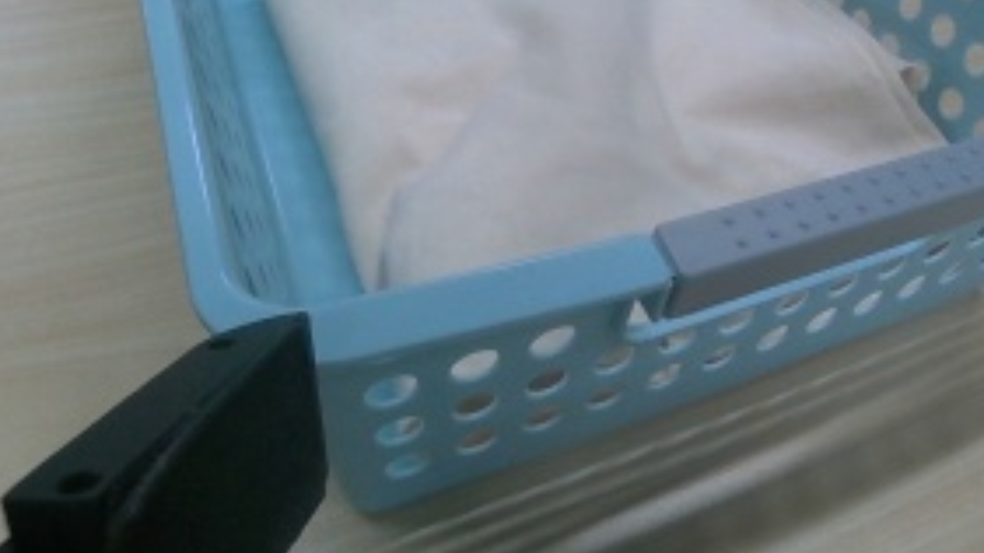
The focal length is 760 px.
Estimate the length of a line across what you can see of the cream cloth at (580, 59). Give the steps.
Real size: about 17.0 cm
Edges: (313, 122), (824, 2)
Size in the image = sqrt((824 - 313)^2 + (122 - 2)^2) = 525 px
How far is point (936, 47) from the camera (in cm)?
22.8
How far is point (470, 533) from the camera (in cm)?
17.4
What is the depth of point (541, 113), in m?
0.206
